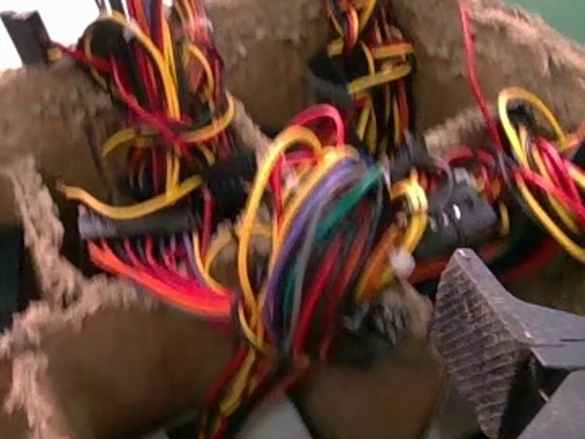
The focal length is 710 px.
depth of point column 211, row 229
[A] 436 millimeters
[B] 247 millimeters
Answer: B
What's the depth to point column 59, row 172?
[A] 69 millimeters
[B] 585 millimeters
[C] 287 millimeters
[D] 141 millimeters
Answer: C
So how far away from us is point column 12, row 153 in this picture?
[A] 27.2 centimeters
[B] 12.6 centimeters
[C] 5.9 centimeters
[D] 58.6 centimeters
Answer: A
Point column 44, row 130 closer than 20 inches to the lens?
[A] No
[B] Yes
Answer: B
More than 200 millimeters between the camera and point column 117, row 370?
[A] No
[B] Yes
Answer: B
